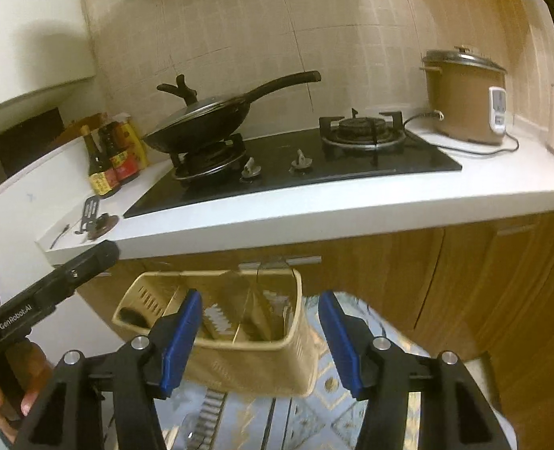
beige divided caddy visible?

Yep

I'd like the distance from the camera to the spot at [201, 69]. Measure in centimeters.

73 centimetres

Is the spot at [402, 214] more than 70 centimetres from where the picture was taken?

Nope

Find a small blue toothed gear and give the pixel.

I don't see any small blue toothed gear in this image.

